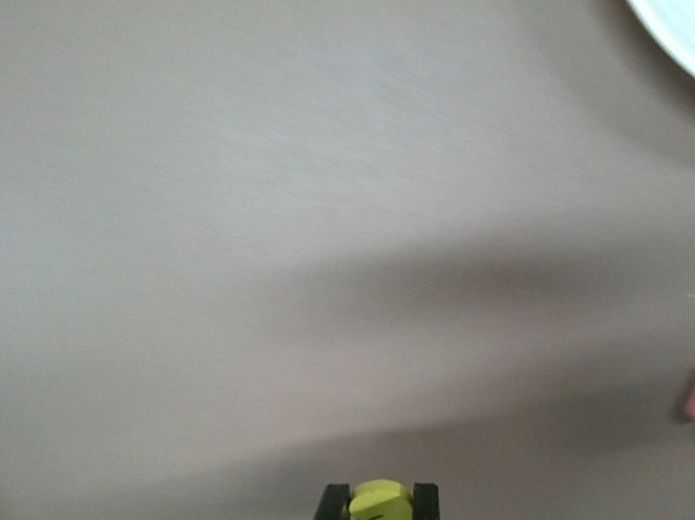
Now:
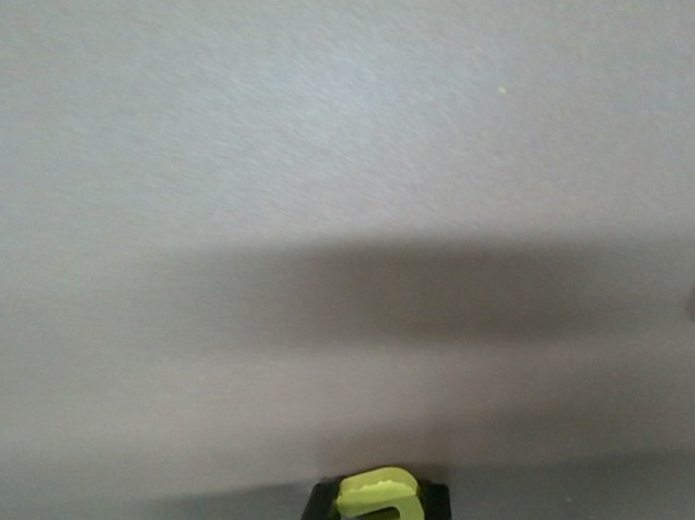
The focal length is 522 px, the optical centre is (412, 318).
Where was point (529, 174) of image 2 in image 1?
[546, 341]
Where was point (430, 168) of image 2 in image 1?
[478, 344]
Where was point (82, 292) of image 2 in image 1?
[254, 447]
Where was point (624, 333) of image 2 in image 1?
[629, 437]
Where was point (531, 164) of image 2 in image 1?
[547, 334]
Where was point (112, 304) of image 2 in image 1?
[274, 453]
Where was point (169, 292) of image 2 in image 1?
[311, 442]
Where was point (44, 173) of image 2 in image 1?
[227, 376]
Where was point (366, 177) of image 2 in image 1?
[436, 355]
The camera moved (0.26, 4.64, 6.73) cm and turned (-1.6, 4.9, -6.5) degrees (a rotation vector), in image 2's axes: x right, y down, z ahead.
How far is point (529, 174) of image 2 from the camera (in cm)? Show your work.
Same point in image 1: (546, 341)
Lens distortion: small
Corrected for the turn = (546, 341) rotated by (1.6, -4.9, 6.5) degrees = (497, 338)
Disparity in y = 338 - 174 = 164 px
Pixels from centre = 338 - 318 = 20 px
Depth = (focal length * move down - pixels from centre * move ahead) / disparity = (522 * 4.64 - 20 * 6.73) / 164 = (2422.08 - 134.6) / 164 = 2287.48 / 164 = 13.9 cm
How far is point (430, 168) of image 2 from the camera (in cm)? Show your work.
Same point in image 1: (478, 344)
Lens distortion: small
Corrected for the turn = (478, 344) rotated by (1.6, -4.9, 6.5) degrees = (431, 334)
Disparity in y = 334 - 168 = 166 px
Pixels from centre = 334 - 318 = 16 px
Depth = (focal length * move down - pixels from centre * move ahead) / disparity = (522 * 4.64 - 16 * 6.73) / 166 = (2422.08 - 107.68) / 166 = 2314.4 / 166 = 13.9 cm
